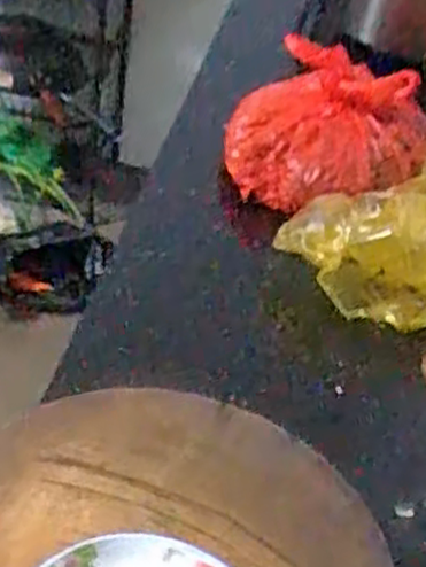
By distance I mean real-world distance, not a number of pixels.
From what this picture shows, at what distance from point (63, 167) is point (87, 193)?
0.089 m

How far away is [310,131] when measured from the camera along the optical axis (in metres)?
1.061

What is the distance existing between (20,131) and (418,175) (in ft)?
4.622

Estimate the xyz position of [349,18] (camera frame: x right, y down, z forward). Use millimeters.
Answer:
(204, -394, 1440)

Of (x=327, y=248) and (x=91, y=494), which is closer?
(x=91, y=494)

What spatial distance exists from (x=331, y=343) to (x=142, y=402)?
0.917 ft

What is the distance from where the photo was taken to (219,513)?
67.3 cm

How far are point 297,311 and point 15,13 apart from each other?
1287 millimetres

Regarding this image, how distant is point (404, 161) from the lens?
107.0cm

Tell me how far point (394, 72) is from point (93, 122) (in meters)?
1.202

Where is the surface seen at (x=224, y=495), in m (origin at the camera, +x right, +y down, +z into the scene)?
(0.009, 0.165, 0.683)

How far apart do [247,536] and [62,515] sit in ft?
0.469

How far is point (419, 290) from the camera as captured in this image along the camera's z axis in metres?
0.915

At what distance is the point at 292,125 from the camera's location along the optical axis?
1.052 m

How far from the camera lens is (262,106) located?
1.103 meters

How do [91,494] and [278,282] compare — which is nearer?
[91,494]

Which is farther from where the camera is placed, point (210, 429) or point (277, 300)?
point (277, 300)

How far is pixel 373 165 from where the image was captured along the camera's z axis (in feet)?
3.471

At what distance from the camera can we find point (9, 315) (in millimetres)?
2005

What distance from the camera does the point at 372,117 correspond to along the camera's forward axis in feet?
3.614

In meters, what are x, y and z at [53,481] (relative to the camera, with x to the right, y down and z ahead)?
(-0.125, 0.155, 0.681)
